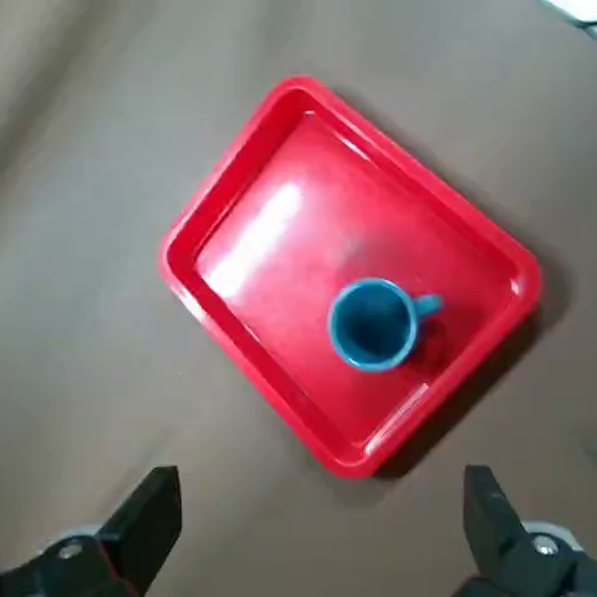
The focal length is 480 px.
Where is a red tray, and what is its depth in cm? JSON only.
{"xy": [314, 204], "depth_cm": 49.7}
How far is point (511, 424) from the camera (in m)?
0.417
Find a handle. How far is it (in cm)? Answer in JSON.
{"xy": [429, 304], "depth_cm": 39.6}
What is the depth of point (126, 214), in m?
0.587
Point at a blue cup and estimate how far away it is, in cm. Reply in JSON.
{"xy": [373, 317], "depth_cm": 45.4}
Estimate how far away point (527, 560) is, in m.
0.091
